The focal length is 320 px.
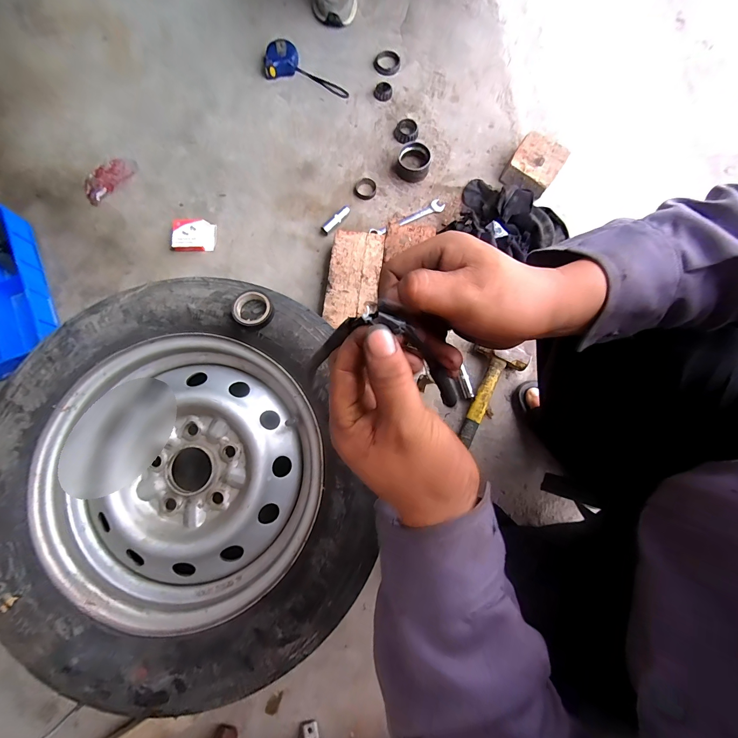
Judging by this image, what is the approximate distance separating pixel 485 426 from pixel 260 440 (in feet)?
1.471

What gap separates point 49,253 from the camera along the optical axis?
0.714 m

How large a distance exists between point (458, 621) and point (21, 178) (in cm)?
118.3

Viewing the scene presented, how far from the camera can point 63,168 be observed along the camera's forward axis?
0.748 meters

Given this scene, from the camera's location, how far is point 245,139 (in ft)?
2.534

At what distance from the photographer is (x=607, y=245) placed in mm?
227

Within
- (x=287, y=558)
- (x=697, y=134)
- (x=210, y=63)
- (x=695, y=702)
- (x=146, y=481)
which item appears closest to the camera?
(x=695, y=702)

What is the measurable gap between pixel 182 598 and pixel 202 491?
14.6 cm

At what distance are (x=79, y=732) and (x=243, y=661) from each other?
42.8 centimetres

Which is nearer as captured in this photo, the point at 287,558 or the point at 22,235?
the point at 287,558

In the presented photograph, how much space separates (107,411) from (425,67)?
109.6 cm

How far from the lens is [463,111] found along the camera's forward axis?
30.88 inches

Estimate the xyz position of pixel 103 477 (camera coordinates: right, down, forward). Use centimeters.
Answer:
(-37.8, 15.3, 45.3)

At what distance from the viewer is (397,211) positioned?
0.752 metres

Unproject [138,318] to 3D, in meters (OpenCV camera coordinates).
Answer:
(-0.349, -0.077, 0.483)

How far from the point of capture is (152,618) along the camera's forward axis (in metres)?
0.433

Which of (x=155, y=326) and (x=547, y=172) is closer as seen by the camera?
(x=155, y=326)

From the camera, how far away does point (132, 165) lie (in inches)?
29.10

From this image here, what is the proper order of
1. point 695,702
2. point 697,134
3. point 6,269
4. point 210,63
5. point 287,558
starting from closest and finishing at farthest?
point 695,702, point 287,558, point 6,269, point 210,63, point 697,134

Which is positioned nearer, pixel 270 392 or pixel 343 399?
pixel 343 399

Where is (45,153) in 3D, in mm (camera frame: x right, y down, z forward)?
(-753, -502, 743)

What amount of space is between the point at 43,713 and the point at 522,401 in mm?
1036

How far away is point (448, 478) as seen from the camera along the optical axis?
178 mm
